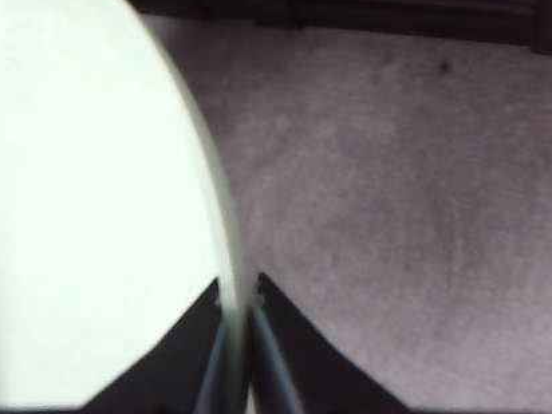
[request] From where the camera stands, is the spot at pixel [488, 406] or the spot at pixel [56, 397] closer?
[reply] the spot at pixel [56, 397]
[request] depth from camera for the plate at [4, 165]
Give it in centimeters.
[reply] 18.4 cm
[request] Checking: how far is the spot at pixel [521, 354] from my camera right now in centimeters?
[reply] 24.1 cm
